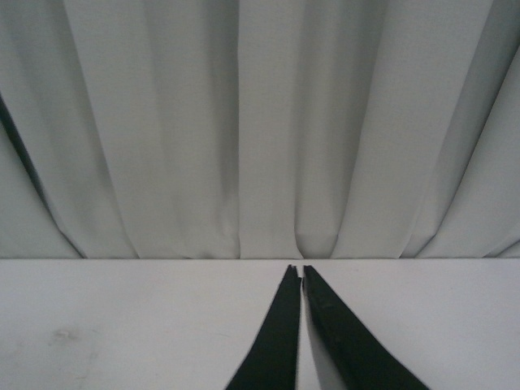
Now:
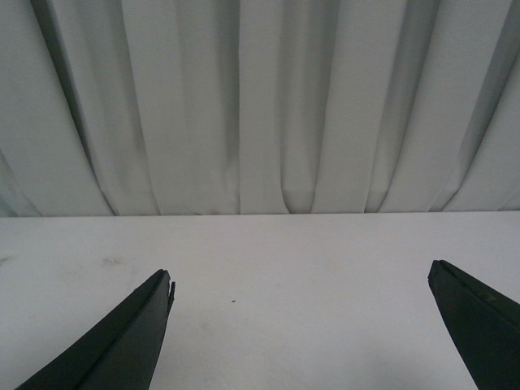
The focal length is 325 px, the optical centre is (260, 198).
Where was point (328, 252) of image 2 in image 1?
hidden
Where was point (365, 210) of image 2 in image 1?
[401, 256]
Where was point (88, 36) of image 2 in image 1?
[12, 25]
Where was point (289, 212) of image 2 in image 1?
[303, 257]
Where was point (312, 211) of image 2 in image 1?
[332, 257]
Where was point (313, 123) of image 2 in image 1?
[341, 149]
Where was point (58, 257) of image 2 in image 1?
out of view
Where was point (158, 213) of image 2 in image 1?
[136, 256]
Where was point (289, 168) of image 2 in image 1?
[306, 207]
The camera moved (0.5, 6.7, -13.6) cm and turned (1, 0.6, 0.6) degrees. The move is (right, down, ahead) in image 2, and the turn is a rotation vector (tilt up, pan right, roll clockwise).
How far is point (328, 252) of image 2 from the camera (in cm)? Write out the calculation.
Match in image 1: hidden, so can't triangulate
Depth ≈ 51.3 cm
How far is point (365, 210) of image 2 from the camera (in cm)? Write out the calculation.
Match in image 1: (401, 256)
Lens distortion: small
Corrected for the turn = (401, 256) rotated by (-1, -0.6, -0.6) degrees = (398, 260)
Shift in y = 260 - 210 = 50 px
Pixels from centre = 260 - 198 = 62 px
Depth = (focal length × move down - pixels from centre × move ahead) / shift = (325 × 6.7 - 62 × (-13.6)) / 50 = (2177.5 - (-843.2)) / 50 = 3020.7 / 50 = 60.4 cm
